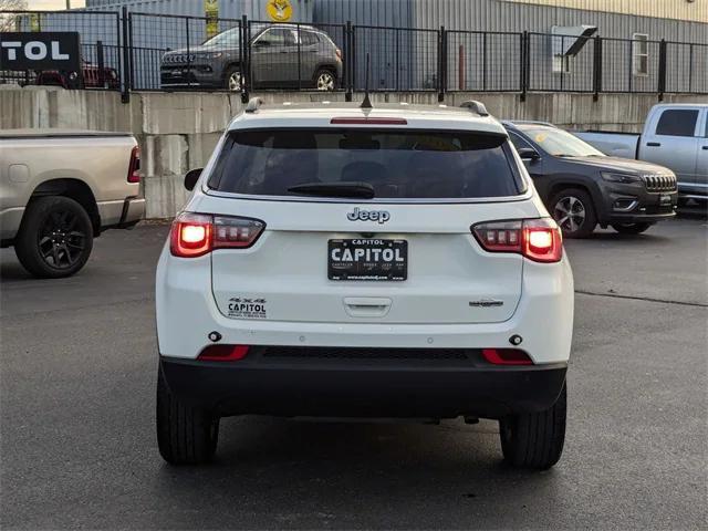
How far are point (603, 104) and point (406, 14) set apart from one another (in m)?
6.89

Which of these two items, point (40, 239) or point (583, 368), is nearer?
point (583, 368)

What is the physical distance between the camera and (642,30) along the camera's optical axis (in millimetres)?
37531

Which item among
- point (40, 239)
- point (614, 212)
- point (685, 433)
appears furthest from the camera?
point (614, 212)

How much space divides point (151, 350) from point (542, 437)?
3.54m

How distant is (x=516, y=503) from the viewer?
4395 mm

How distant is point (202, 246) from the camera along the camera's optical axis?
13.7 feet

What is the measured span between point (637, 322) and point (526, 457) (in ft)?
13.9

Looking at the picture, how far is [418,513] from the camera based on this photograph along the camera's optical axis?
426cm

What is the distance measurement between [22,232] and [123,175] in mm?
1284

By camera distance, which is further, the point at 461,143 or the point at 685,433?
the point at 685,433

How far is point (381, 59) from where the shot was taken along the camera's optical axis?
20812 mm

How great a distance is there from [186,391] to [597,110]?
2234 cm

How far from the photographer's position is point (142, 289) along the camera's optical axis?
1016cm

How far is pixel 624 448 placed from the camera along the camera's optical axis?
518 centimetres

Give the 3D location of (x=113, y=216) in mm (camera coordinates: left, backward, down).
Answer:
(2610, -11109, -534)

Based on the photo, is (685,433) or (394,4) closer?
(685,433)

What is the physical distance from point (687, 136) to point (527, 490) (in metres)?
14.8

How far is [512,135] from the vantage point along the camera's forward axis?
1553 cm

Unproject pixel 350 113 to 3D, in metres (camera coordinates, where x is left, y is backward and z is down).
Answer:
(0.02, -4.59, -0.68)

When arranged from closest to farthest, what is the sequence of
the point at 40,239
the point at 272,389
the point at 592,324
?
the point at 272,389 < the point at 592,324 < the point at 40,239

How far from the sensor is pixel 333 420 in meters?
4.27

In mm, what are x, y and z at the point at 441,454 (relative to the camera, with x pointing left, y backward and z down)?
(-437, -5086, 937)
